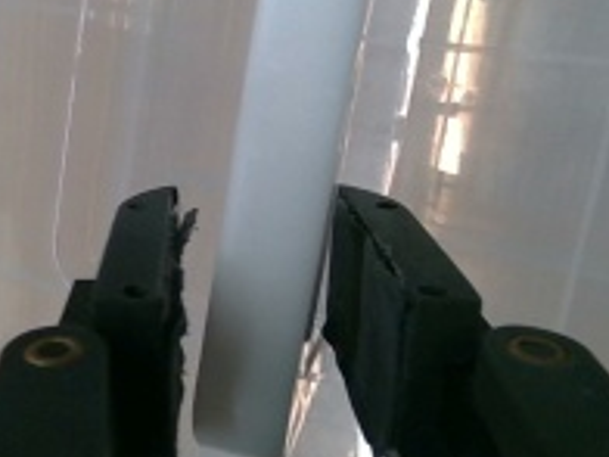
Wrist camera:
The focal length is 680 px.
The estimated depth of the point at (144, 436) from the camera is eight centimetres.
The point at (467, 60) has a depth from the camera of twenty-nine centimetres.
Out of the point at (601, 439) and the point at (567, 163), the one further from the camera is the point at (567, 163).
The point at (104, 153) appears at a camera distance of thirty-five centimetres.
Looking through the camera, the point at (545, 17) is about twenty-eight centimetres away.
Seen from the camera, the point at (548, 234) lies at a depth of twenty-eight centimetres.
